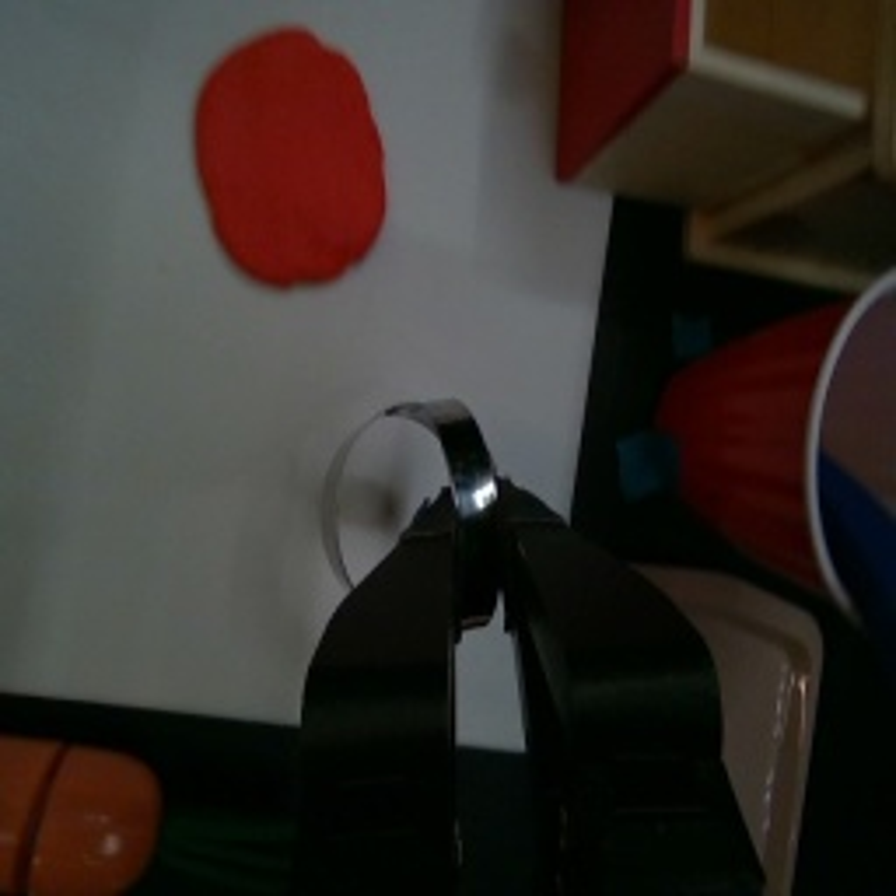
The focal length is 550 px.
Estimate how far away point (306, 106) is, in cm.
21.7
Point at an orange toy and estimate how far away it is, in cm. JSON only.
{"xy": [71, 813], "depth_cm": 19.2}
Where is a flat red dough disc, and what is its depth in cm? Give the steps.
Position in the image: (292, 159)
Endpoints: (204, 184), (375, 133)
Span in pixels = √((375 - 204)² + (184 - 133)²) = 178 px
True span ≈ 6.9 cm
Distance from the camera = focal length × true span / span in pixels = 550 × 6.9 / 178 = 21.3 cm
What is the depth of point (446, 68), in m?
0.235
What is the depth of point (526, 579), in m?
0.097
